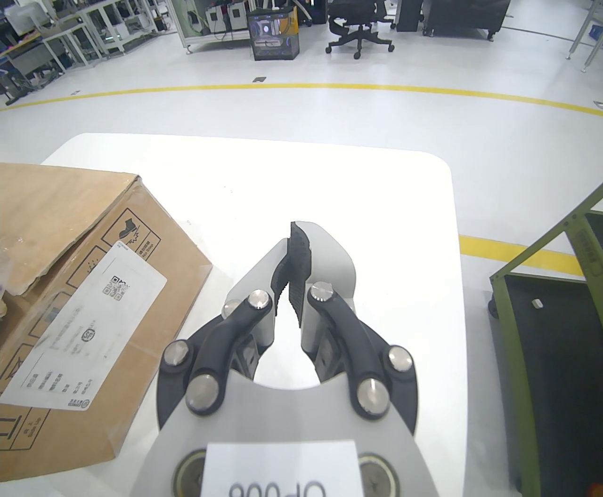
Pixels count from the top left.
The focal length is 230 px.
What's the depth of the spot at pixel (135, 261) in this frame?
It's roughly 0.201 m from the lens.
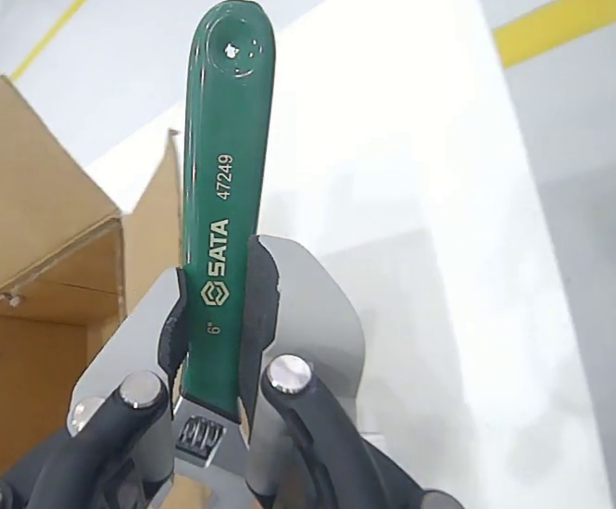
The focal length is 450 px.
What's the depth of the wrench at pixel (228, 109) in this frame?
It's roughly 0.116 m from the lens.
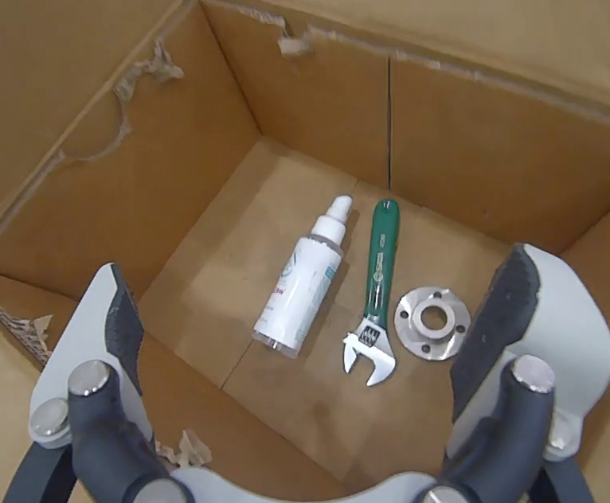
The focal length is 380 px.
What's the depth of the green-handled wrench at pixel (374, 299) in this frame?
It's roughly 0.302 m from the lens.
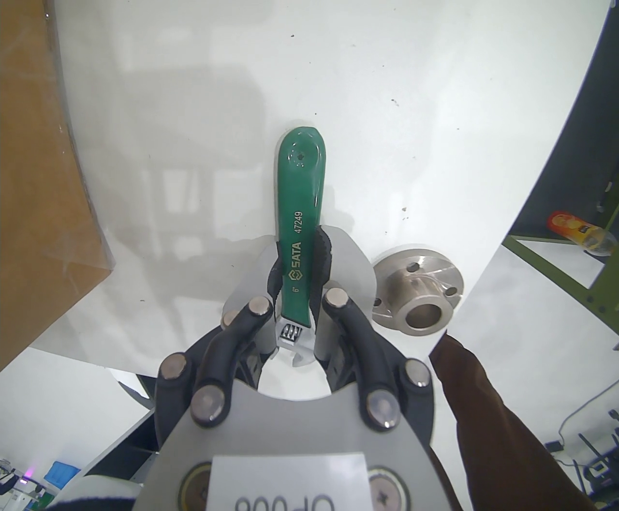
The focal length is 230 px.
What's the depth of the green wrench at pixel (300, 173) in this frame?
It's roughly 0.102 m from the lens.
